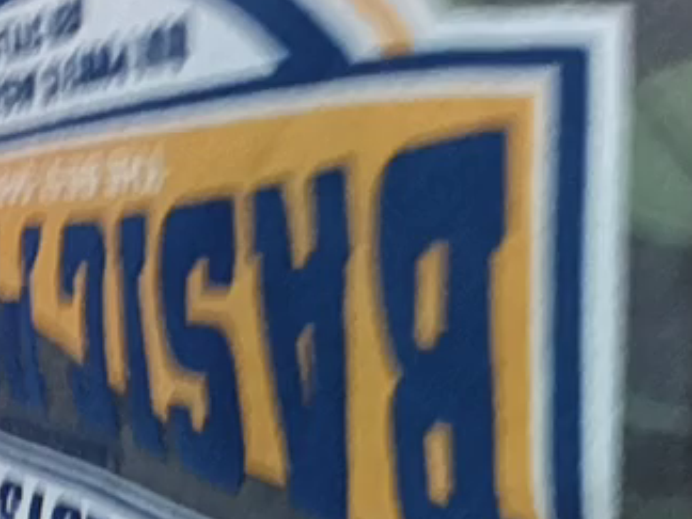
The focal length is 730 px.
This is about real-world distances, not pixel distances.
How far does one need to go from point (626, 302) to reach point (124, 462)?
0.074 metres

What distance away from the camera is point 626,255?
65 mm

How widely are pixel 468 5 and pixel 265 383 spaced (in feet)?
0.157

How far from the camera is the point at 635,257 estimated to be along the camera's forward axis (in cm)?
6.5

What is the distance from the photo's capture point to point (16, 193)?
4.46 inches

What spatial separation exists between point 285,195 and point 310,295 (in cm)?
1.2

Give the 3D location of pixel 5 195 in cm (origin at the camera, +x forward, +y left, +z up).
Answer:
(11.5, 5.8, 1.2)

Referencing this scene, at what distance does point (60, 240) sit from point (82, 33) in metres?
0.031

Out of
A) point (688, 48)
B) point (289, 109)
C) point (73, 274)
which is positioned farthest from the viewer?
point (73, 274)

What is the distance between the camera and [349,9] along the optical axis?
0.077 meters

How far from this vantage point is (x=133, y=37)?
96 mm

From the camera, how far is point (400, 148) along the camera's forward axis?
0.074 meters

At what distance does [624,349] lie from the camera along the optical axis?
0.066 meters

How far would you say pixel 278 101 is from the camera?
8.3 centimetres

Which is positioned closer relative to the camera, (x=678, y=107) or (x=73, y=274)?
(x=678, y=107)

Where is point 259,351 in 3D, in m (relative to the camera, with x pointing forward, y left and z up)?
(0.085, 0.010, -0.011)

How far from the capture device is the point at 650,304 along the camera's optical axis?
2.58 inches

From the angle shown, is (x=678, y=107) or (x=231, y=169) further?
(x=231, y=169)

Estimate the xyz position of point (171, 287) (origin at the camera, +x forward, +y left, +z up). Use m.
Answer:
(0.092, 0.022, -0.003)

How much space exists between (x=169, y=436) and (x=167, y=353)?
0.038 feet

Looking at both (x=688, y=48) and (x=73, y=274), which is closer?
(x=688, y=48)

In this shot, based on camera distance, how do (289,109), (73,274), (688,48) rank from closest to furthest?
(688,48)
(289,109)
(73,274)
